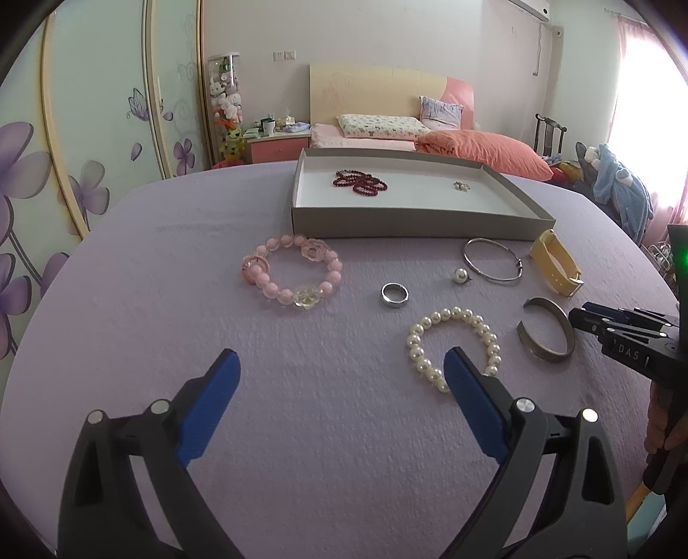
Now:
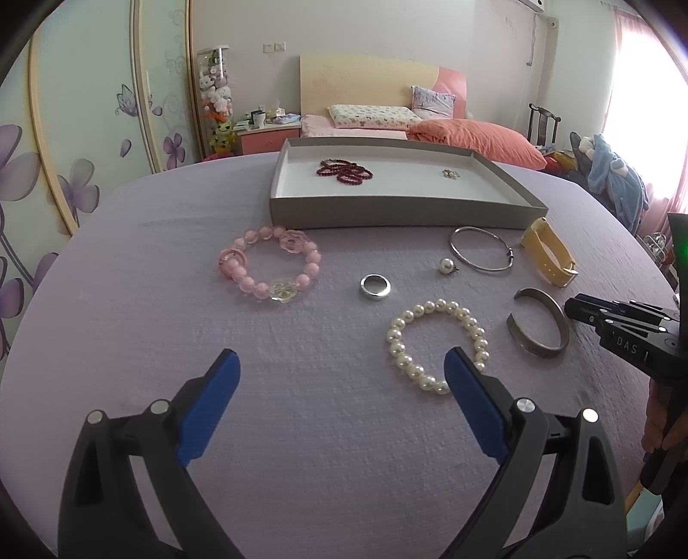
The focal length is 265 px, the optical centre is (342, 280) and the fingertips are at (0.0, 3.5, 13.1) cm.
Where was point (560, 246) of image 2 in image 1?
[566, 257]
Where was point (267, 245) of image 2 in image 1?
[288, 252]
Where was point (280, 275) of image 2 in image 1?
[302, 282]
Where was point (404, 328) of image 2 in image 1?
[423, 334]
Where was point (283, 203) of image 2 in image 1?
[304, 212]
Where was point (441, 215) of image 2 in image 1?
[454, 226]
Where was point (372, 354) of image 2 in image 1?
[393, 358]
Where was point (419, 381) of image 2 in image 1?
[437, 383]
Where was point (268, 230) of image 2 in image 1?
[289, 238]
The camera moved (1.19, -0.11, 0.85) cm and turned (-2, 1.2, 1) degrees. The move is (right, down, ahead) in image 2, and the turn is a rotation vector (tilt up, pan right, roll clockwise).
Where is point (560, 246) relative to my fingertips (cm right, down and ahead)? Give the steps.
Match in image 1: (566, 257)
Lens distortion: too large to triangulate
Depth ≈ 21.9 cm
Right of the camera ≈ 24.3 cm
Down from the camera ≈ -3.8 cm
Offset = (right, down, depth) − fingertips = (24.3, -3.8, 21.9) − (0.0, 3.5, 13.1) = (24.3, -7.3, 8.8) cm
Between the fingers? no
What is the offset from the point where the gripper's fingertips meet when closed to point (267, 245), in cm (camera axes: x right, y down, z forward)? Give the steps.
Match in image 1: (288, 252)
Lens distortion: too large to triangulate
Depth ≈ 22.6 cm
Right of the camera ≈ -6.6 cm
Down from the camera ≈ -3.1 cm
Offset = (right, down, depth) − fingertips = (-6.6, -3.1, 22.6) − (0.0, 3.5, 13.1) = (-6.6, -6.6, 9.5) cm
Between the fingers? no
